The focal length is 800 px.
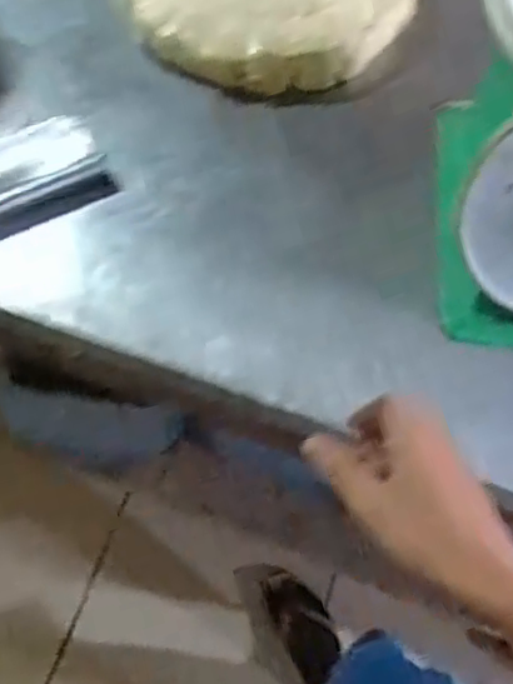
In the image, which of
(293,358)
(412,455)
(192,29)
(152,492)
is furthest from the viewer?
(152,492)

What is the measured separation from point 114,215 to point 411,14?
1.190 feet

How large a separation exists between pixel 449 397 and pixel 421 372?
33mm

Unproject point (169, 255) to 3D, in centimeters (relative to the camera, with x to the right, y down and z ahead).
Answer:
(-7.8, -7.8, 71.1)

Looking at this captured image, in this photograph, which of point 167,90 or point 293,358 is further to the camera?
point 167,90

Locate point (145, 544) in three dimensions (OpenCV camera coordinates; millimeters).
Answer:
(-184, 335, 1340)

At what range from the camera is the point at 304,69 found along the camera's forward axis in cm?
76.6

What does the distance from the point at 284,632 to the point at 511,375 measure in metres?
0.78

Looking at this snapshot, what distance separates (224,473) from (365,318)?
0.68m

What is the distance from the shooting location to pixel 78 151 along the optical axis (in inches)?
29.75

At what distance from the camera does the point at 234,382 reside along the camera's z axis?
676 mm

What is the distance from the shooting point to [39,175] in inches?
29.28

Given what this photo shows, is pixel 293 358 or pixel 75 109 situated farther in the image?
pixel 75 109

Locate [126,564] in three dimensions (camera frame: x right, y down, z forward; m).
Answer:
(-0.215, 0.369, 1.345)

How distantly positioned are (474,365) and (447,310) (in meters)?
0.05

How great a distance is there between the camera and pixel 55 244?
71.6 cm

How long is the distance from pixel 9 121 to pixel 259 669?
956mm

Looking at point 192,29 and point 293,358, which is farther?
point 192,29

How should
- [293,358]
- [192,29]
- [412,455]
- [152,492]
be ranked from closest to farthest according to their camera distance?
[412,455], [293,358], [192,29], [152,492]

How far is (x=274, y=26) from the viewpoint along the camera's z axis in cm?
76.7

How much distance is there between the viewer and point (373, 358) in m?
0.69

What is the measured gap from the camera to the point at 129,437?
1309 mm

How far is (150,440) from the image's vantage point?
1310 millimetres
